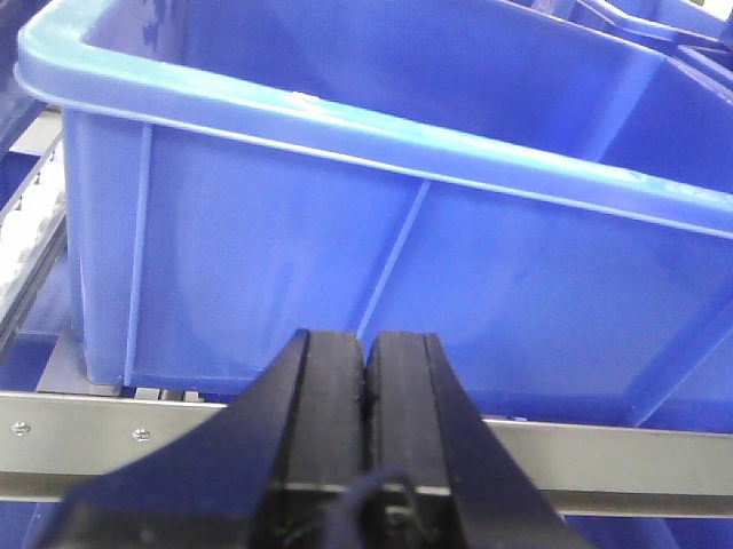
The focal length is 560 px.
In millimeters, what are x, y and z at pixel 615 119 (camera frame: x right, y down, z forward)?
(266, -132, 578)

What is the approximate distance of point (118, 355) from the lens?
279mm

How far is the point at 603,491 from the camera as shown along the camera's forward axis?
38.7 cm

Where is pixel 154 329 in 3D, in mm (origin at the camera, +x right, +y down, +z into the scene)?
(-94, 38, 269)

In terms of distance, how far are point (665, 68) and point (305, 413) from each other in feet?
1.866

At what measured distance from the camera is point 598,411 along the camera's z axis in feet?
1.161

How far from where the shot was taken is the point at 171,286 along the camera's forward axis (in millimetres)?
252

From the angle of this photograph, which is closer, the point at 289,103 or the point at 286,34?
the point at 289,103

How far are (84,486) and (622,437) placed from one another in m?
0.365

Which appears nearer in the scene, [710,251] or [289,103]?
[289,103]

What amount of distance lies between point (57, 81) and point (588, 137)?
1.770ft

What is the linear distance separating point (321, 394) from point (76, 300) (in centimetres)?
21.8

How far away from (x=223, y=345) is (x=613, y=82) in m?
0.470

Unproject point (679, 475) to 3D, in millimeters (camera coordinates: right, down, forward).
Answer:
(223, 155, 389)

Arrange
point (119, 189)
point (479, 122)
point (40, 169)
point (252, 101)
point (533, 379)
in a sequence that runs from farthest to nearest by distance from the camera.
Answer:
1. point (479, 122)
2. point (40, 169)
3. point (533, 379)
4. point (119, 189)
5. point (252, 101)

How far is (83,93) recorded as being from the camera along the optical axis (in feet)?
0.590

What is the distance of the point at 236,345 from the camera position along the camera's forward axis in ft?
0.930

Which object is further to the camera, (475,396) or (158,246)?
(475,396)

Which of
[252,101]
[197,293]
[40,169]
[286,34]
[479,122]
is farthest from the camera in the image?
[479,122]

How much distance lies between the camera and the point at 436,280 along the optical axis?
0.876 ft

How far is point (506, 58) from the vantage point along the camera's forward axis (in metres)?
0.534

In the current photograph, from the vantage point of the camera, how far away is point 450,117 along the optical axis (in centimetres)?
56.4

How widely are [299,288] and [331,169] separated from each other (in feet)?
0.222
